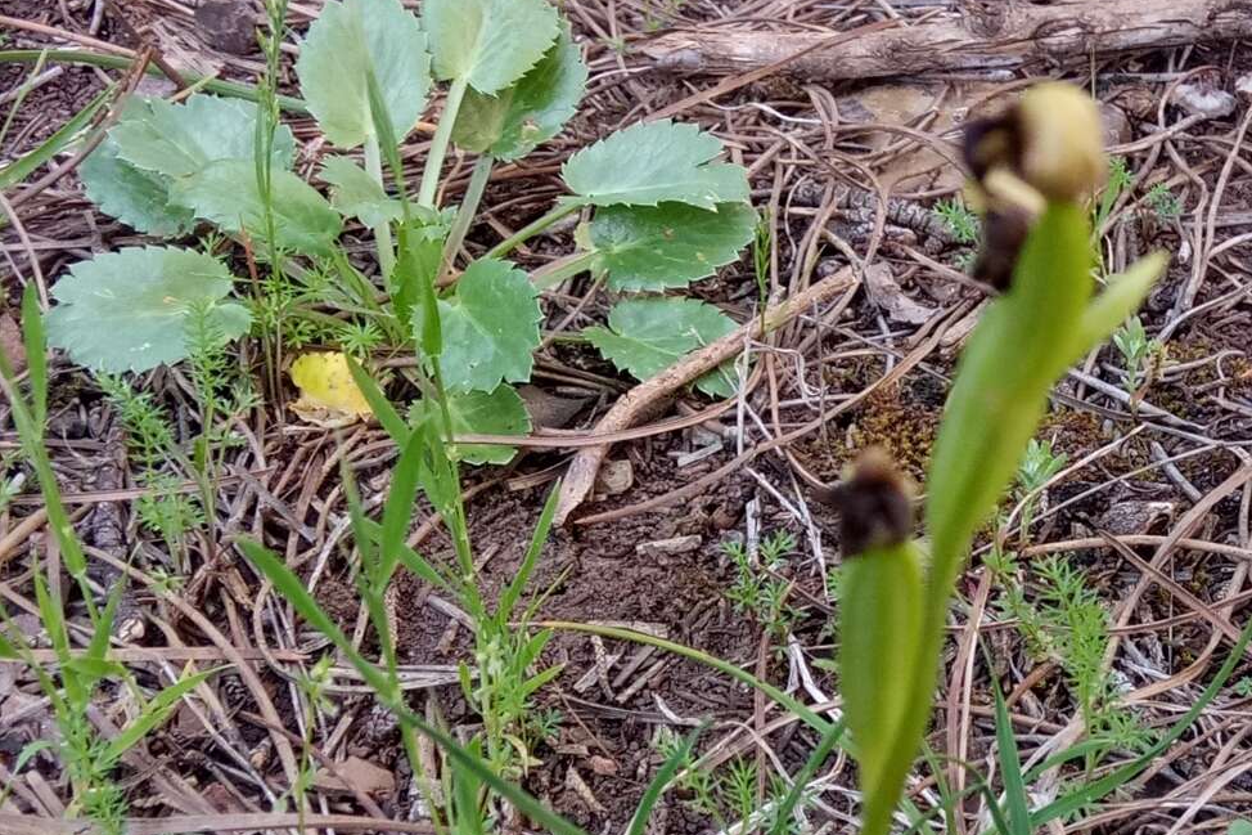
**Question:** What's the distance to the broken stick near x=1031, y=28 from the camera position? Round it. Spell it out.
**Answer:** Forty-eight centimetres

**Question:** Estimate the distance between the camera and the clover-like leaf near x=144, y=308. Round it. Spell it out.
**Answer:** Forty centimetres

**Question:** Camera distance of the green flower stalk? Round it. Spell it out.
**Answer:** Twenty-four centimetres

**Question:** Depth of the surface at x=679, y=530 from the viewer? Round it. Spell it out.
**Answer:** Forty centimetres

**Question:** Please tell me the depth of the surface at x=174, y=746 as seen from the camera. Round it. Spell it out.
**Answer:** Thirty-six centimetres

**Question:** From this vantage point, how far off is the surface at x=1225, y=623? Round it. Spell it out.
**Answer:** Thirty-nine centimetres

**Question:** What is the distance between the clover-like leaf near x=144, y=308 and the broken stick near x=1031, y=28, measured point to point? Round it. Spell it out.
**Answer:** Nineteen centimetres

